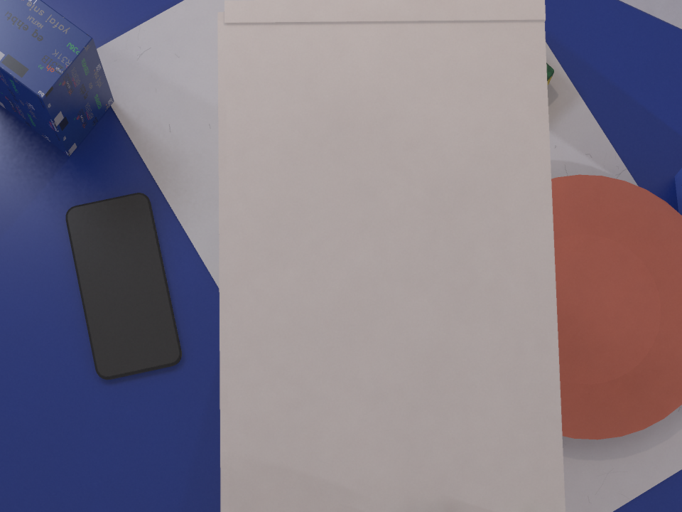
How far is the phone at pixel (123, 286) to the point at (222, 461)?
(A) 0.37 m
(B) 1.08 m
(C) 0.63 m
(C) 0.63 m
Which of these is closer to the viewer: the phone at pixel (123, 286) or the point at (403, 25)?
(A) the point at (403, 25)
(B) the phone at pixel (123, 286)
(A) the point at (403, 25)
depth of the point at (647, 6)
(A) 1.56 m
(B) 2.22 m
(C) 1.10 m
(B) 2.22 m
